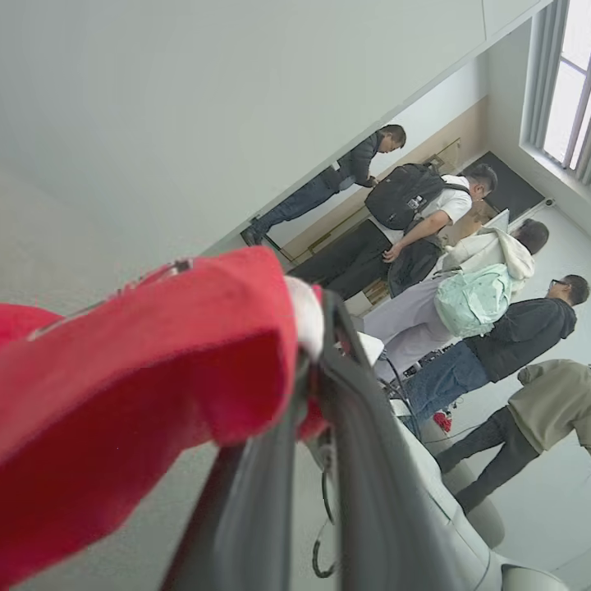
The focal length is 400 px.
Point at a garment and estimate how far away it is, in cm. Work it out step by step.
Position in the image: (537, 322)
Edge pixels: (480, 361), (565, 302)
Size in pixels = sqrt((565 - 480)^2 + (361 - 302)^2) = 103 px
Actual size ≈ 50.9 cm
Distance = focal length * actual size / size in pixels = 400 * 50.9 / 103 = 197.7 cm
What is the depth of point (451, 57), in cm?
91.7
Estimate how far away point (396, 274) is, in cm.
219.9
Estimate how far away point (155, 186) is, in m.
0.849
